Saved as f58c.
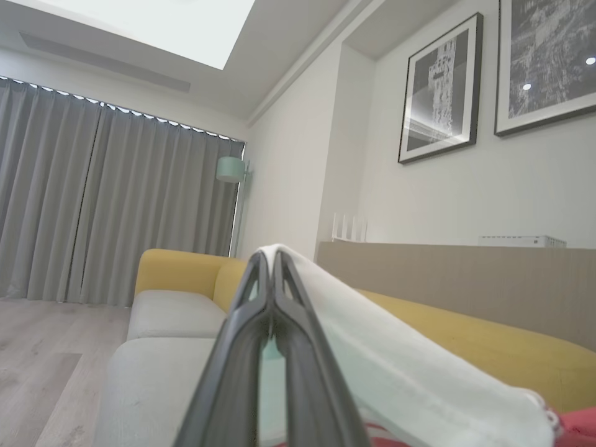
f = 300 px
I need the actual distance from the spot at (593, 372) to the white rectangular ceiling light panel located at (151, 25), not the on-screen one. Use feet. 9.6
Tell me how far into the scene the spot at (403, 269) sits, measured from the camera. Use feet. 4.0
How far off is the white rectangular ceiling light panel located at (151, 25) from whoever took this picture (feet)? 7.2
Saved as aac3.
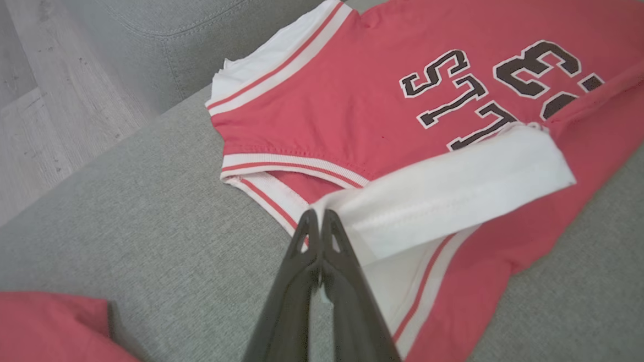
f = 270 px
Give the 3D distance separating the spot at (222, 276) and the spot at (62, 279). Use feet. 0.4
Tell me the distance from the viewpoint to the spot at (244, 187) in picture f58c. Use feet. 11.0
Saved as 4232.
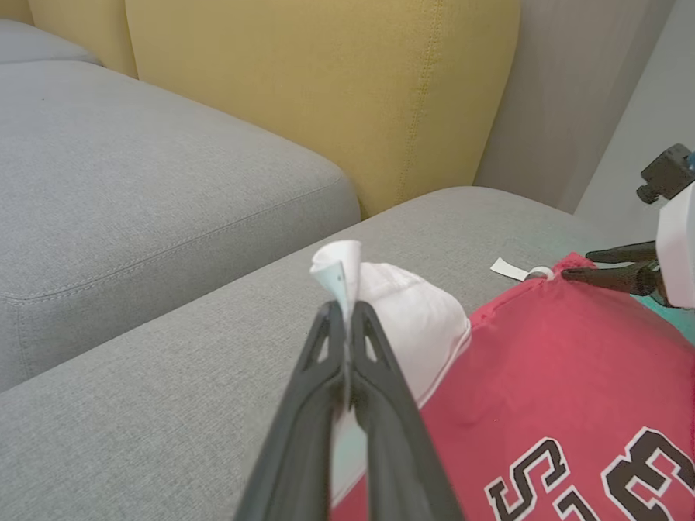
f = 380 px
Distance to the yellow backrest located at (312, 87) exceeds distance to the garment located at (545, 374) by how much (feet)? 1.5
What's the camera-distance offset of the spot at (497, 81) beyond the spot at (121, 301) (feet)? 1.1
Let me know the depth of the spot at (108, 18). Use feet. 4.0
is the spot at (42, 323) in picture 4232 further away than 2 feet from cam No
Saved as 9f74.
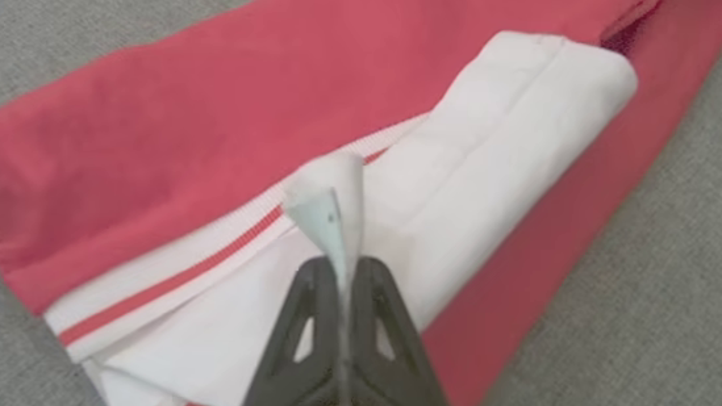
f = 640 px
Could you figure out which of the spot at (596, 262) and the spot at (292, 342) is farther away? spot at (596, 262)
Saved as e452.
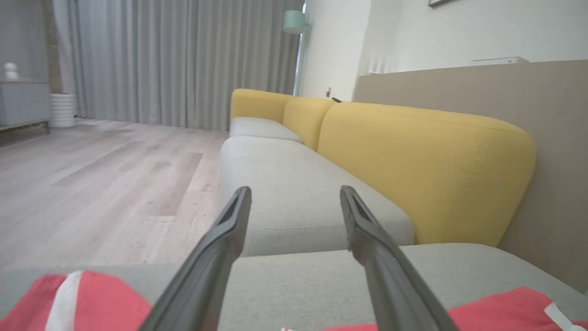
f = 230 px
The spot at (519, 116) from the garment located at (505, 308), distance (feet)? 2.5
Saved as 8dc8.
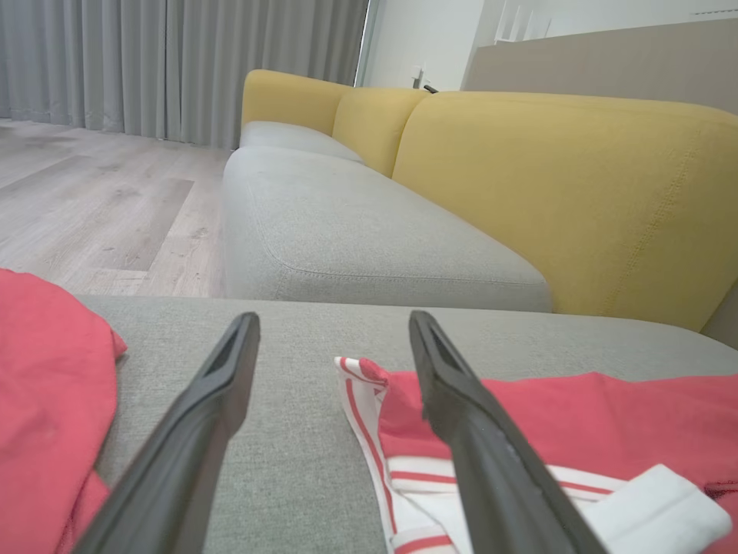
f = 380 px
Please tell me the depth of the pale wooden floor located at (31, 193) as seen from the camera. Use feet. 4.5
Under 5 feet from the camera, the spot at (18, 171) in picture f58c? No
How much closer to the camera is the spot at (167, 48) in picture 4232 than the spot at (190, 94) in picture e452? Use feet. 6.9
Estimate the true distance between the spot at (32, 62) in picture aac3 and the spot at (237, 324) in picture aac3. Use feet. 3.8
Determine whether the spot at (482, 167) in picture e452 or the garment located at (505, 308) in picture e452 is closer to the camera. garment located at (505, 308) in picture e452
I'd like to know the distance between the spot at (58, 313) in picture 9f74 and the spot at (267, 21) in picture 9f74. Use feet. 0.4
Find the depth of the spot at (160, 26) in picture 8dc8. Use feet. 9.0
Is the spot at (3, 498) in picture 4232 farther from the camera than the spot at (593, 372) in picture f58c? No
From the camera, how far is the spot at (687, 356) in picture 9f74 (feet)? 0.6
